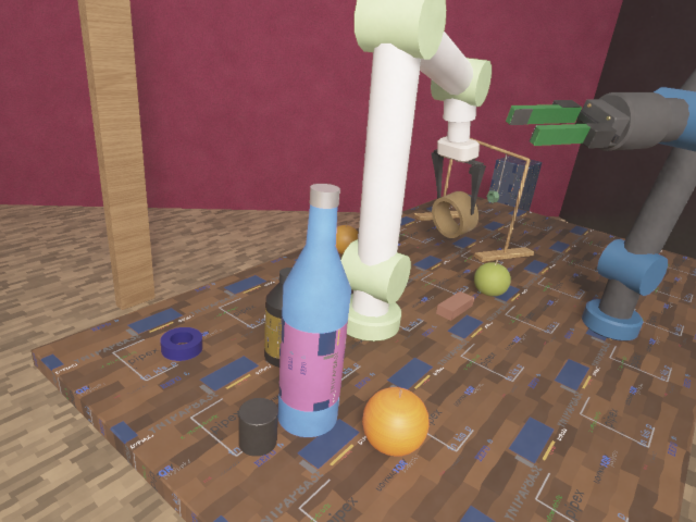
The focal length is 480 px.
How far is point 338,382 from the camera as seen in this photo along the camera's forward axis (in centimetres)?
57.5

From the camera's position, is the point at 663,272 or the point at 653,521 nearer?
the point at 653,521

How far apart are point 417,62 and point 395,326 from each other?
40.1cm

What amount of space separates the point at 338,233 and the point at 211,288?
30.2 cm

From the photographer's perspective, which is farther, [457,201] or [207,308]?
[457,201]

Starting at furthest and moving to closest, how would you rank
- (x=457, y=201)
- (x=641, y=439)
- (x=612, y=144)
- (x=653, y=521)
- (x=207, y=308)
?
(x=457, y=201) > (x=207, y=308) > (x=641, y=439) > (x=612, y=144) > (x=653, y=521)

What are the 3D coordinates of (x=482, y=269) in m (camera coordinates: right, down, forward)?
(0.264, 0.017, 0.944)

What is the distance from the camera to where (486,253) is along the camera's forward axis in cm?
113.0

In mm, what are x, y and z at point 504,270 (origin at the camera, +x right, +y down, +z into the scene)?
(304, 19, 936)

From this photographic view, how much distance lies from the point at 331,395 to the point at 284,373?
0.061 m

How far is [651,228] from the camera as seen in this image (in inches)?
31.35

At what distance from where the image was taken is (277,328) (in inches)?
26.44

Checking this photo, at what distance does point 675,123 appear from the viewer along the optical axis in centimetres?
60.9

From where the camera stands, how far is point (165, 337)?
0.706 metres

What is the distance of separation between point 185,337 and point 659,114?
70.7 cm

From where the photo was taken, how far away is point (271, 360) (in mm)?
699

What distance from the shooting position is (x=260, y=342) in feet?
2.461
